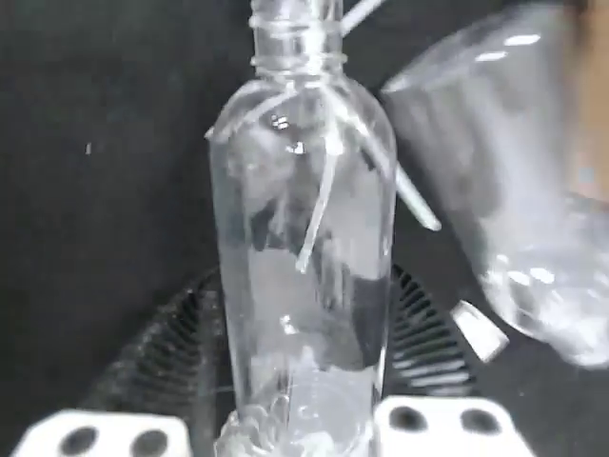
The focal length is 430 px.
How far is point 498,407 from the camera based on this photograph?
0.079 m

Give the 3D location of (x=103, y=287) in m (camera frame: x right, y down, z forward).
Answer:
(-0.063, 0.018, 0.130)

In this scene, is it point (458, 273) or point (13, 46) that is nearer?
point (13, 46)

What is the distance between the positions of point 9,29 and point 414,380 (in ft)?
0.421

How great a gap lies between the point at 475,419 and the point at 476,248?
0.072 meters

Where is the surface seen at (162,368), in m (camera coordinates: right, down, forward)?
(-0.032, 0.030, 0.091)

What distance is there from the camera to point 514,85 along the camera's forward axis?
123 millimetres

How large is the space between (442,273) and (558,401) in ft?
0.258

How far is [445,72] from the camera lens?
0.121 metres

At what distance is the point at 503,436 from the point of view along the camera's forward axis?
74 millimetres

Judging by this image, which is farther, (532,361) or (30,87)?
(532,361)

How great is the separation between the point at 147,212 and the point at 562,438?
18.2cm

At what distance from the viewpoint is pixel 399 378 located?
90mm

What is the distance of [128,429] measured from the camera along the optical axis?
74 millimetres

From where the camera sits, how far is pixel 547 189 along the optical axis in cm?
13.2

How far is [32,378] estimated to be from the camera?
0.136m
